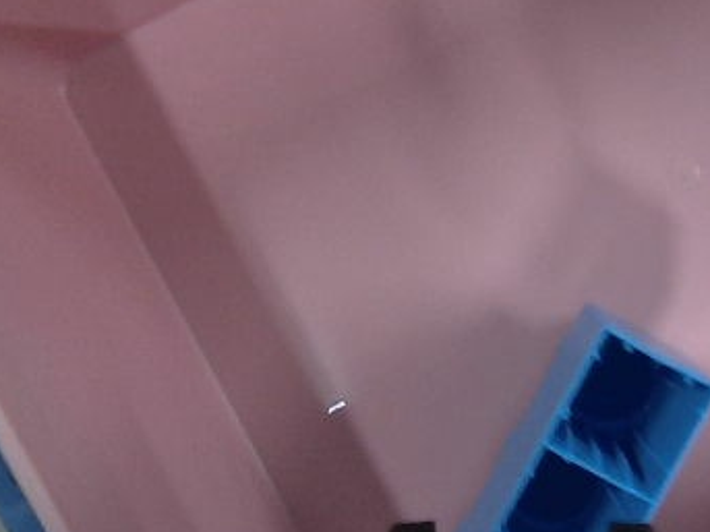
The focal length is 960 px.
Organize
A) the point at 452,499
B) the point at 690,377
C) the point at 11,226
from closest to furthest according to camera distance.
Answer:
the point at 11,226 < the point at 690,377 < the point at 452,499

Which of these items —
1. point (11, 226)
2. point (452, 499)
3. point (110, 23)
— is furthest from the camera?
point (452, 499)

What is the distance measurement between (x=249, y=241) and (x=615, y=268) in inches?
4.32

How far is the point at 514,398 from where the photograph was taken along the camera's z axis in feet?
0.945

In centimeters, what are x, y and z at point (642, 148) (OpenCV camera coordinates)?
(8.5, -3.5, 27.6)

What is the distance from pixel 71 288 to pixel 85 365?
2.2 centimetres

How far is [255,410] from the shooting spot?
296 mm

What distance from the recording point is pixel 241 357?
0.294m

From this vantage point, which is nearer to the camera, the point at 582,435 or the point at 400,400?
the point at 582,435

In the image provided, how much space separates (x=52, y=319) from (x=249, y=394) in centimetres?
8.8

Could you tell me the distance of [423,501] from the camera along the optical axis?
0.294m

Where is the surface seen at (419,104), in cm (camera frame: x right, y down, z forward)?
(1.9, -4.8, 28.1)

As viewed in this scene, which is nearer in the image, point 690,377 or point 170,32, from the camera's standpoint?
point 690,377

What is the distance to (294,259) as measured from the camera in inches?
11.41

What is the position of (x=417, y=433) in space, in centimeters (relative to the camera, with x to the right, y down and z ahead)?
(1.9, 5.1, 29.2)

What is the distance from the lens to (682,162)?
27.5cm

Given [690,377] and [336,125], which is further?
[336,125]

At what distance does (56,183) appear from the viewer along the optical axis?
0.258 metres

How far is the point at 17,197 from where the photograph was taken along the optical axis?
23.1 centimetres

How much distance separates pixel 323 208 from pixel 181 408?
0.232ft

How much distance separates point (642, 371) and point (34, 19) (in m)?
0.188

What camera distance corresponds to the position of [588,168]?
27.8cm

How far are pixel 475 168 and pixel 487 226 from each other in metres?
0.018
